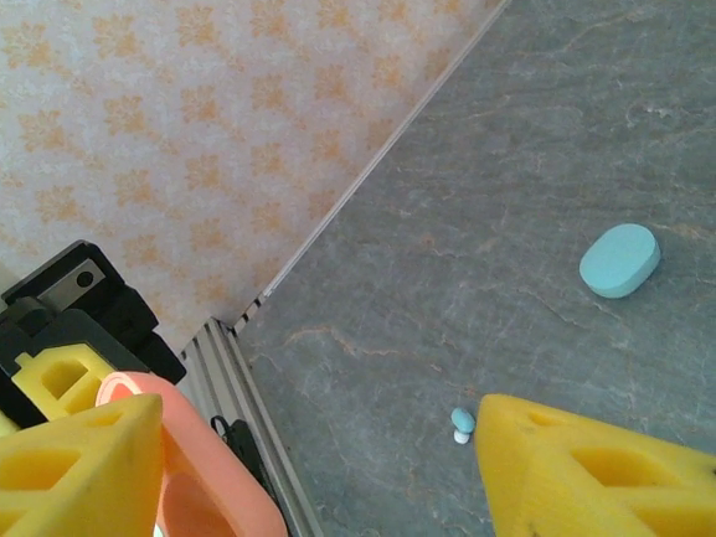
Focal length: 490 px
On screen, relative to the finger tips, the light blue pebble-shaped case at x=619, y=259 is higher.
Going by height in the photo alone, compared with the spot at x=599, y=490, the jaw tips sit higher.
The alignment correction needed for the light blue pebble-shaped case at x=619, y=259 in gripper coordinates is 22.3 centimeters right and 10.3 centimeters down.
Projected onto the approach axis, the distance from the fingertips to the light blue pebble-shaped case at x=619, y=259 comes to 25.1 centimeters.
